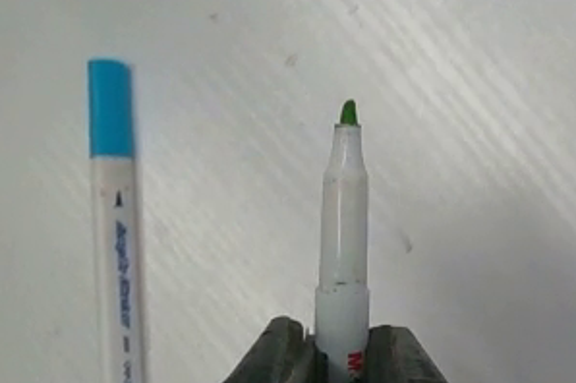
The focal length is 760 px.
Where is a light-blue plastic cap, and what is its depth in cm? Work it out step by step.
Location: (109, 105)
Edge pixels: (111, 60), (111, 157)
Span in the image = 157 − 60 = 97 px
Physical span ≈ 3.0 cm
Distance = focal length × physical span ÷ span in the image = 760 × 3.0 ÷ 97 = 23.5 cm
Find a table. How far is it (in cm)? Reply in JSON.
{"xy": [553, 211], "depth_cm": 21.7}
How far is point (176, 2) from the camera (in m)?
0.234
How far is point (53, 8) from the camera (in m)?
0.241
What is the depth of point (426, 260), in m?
0.224
